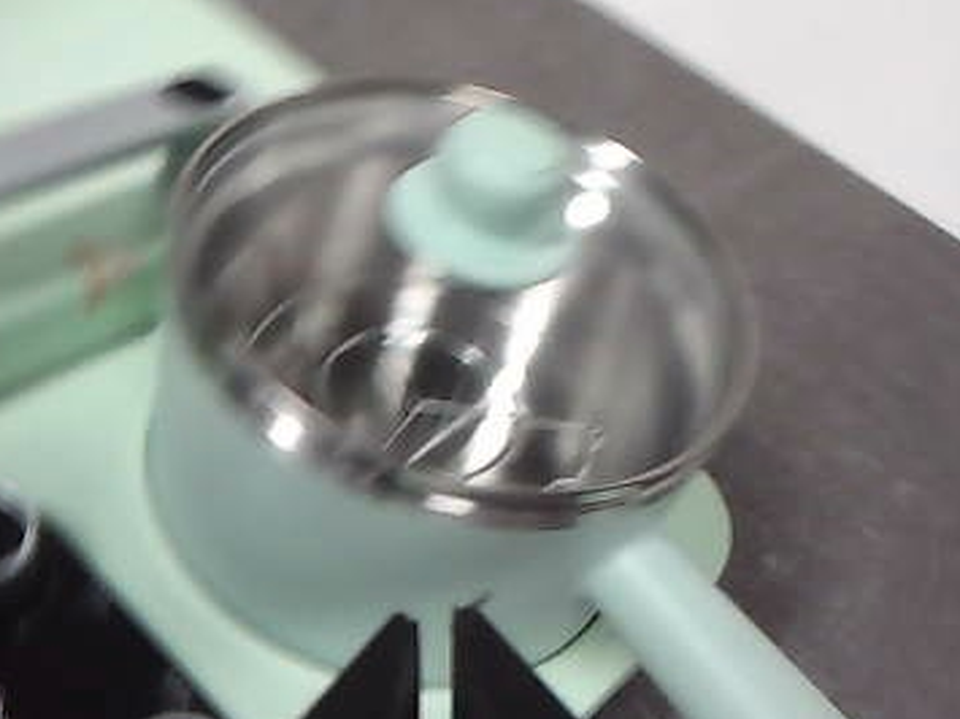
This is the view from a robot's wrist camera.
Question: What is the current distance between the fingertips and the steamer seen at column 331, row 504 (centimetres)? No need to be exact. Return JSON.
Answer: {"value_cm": 17}

